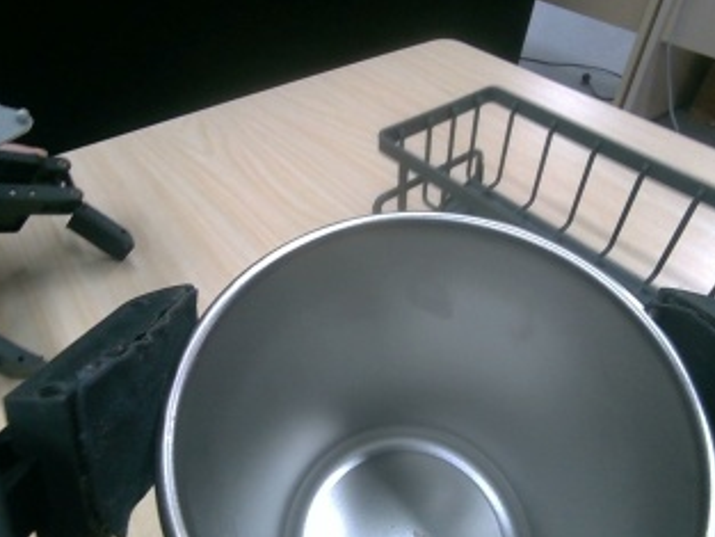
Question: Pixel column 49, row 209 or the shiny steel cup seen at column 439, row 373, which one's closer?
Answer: shiny steel cup seen at column 439, row 373

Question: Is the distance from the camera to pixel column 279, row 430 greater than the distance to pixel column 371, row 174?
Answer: Nope

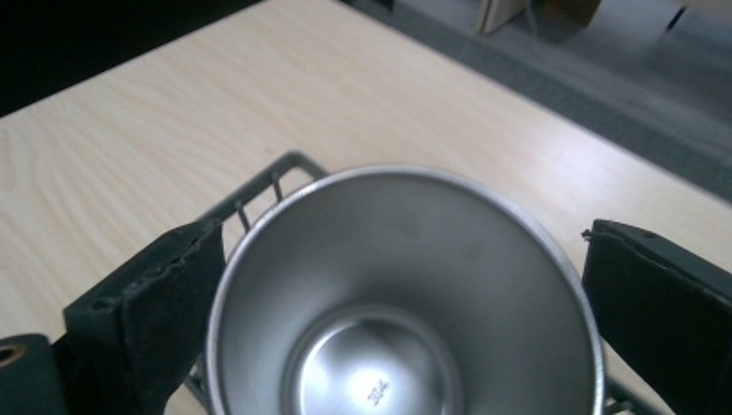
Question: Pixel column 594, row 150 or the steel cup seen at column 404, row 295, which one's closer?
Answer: steel cup seen at column 404, row 295

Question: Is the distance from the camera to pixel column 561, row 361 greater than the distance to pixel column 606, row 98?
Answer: Nope

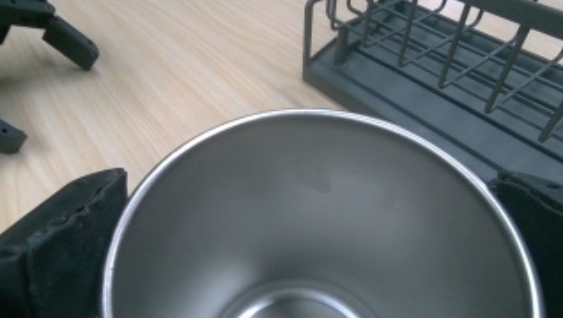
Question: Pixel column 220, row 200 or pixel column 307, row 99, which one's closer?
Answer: pixel column 220, row 200

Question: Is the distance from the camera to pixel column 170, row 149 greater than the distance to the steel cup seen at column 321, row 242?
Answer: Yep

